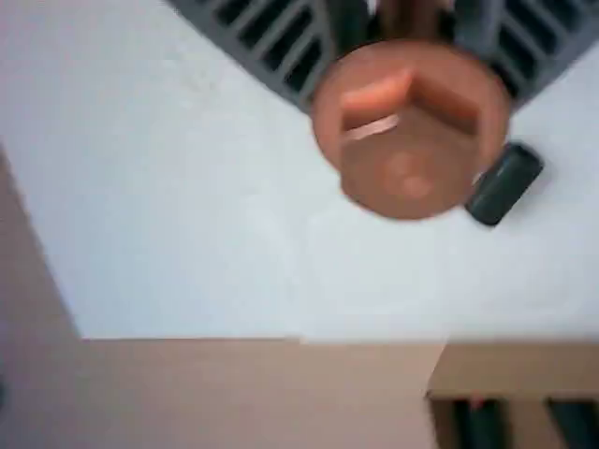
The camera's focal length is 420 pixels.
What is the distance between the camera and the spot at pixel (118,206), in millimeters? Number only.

330

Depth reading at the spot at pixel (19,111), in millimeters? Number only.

322

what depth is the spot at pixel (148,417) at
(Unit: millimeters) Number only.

292

